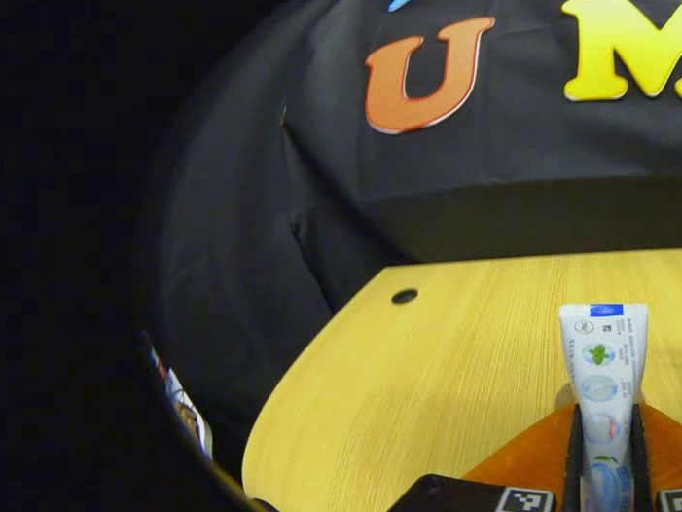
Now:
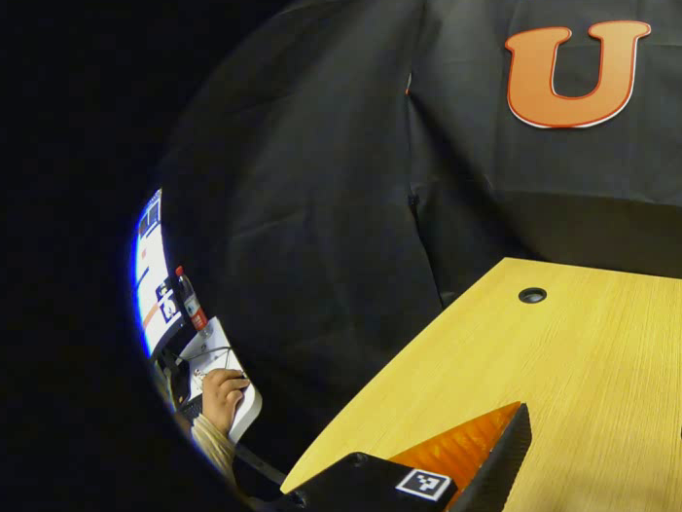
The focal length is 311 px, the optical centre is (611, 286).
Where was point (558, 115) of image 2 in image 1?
[410, 117]
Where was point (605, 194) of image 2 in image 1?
[458, 183]
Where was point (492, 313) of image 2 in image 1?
[367, 321]
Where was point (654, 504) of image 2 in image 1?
hidden
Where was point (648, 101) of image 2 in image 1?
[491, 87]
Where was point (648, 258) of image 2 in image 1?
[513, 240]
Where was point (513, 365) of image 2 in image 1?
[382, 363]
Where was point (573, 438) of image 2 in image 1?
[436, 426]
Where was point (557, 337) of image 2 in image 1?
[423, 330]
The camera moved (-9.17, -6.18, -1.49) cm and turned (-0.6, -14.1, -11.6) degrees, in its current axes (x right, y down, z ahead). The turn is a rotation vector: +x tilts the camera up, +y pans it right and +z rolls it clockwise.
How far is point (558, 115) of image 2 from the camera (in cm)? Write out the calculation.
Same point in image 1: (410, 117)
Lens distortion: too large to triangulate
Depth: about 48.6 cm
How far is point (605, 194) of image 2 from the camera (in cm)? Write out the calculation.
Same point in image 1: (458, 183)
Lens distortion: too large to triangulate
Depth: about 54.1 cm
